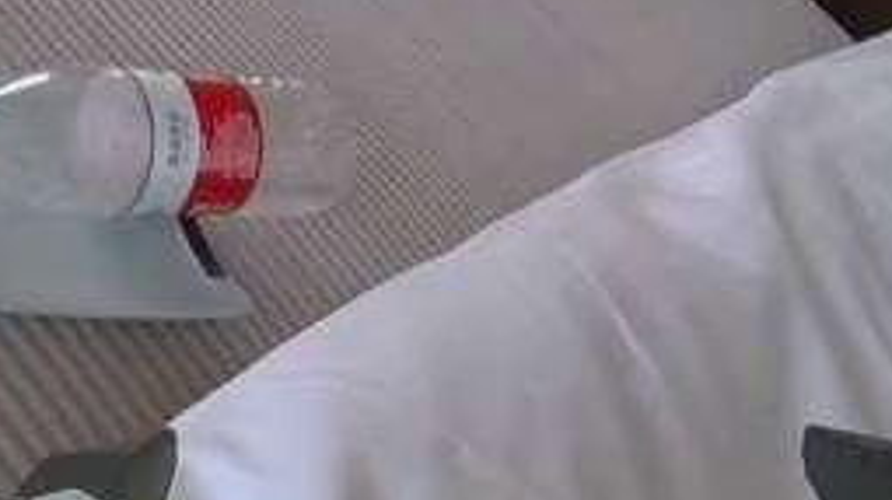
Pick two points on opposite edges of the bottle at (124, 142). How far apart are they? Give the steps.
Real span: about 6.0 cm
Opposite edges: (124, 71), (124, 215)
Span in pixels = 215 - 71 = 144 px
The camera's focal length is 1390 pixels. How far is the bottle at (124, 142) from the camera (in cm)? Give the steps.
Distance = focal length * real span / span in pixels = 1390 * 6.0 / 144 = 57.9 cm
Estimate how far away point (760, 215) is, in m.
0.547
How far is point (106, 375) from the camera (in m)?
0.530
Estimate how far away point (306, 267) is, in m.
0.660
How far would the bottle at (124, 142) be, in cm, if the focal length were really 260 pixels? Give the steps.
Distance = focal length * real span / span in pixels = 260 * 6.0 / 144 = 10.8 cm
